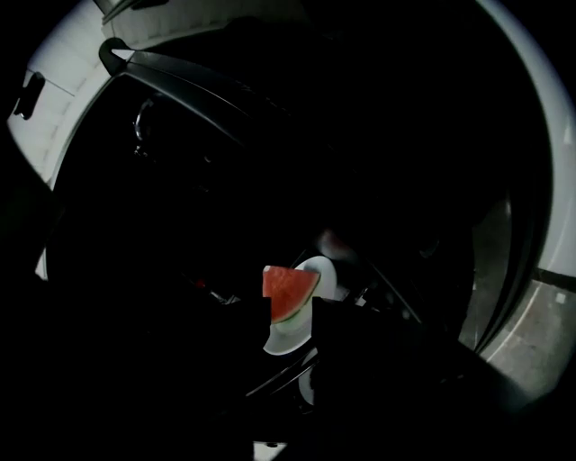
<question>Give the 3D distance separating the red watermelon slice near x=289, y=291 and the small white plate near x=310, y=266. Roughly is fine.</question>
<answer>About 6 centimeters apart.</answer>
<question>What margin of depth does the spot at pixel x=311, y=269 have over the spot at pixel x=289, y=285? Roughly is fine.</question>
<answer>Roughly 3 centimeters.</answer>
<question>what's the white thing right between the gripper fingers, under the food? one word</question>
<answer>plate</answer>
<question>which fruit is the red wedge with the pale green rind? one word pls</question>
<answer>watermelon</answer>
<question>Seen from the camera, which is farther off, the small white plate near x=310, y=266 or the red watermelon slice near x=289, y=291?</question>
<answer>My answer is the small white plate.</answer>
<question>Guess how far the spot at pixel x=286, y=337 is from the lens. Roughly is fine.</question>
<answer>Looks like 14 centimeters.</answer>
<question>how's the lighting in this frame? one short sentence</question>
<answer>Very dark, with most of the scene lost in black.</answer>
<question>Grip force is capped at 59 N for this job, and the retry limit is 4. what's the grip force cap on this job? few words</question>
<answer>59 N</answer>
